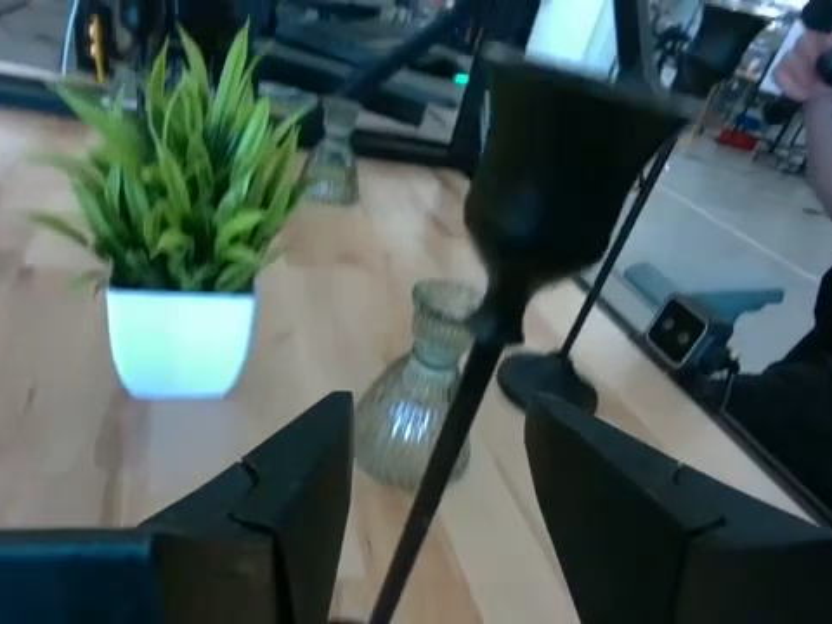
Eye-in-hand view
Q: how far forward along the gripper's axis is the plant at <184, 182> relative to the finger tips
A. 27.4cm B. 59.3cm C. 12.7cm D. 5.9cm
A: C.
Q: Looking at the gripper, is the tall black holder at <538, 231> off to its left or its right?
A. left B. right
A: B.
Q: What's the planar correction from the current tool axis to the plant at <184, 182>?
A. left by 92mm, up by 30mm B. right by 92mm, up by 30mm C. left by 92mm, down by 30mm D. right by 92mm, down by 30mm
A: A.
